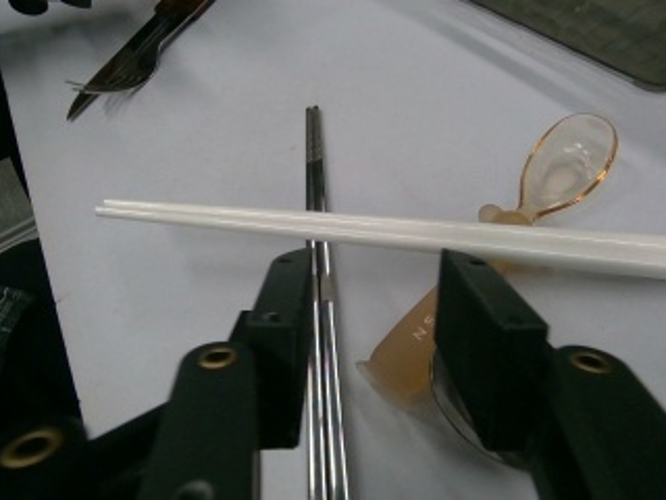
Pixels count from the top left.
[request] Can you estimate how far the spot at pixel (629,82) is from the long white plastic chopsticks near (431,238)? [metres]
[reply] 0.148 meters
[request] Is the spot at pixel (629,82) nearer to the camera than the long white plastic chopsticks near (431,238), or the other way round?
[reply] The long white plastic chopsticks near (431,238)
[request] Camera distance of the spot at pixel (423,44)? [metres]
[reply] 0.243 meters
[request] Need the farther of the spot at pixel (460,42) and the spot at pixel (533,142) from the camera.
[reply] The spot at pixel (460,42)
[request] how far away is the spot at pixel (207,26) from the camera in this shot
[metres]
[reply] 0.303 meters
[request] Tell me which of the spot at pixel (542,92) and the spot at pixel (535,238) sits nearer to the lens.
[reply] The spot at pixel (535,238)
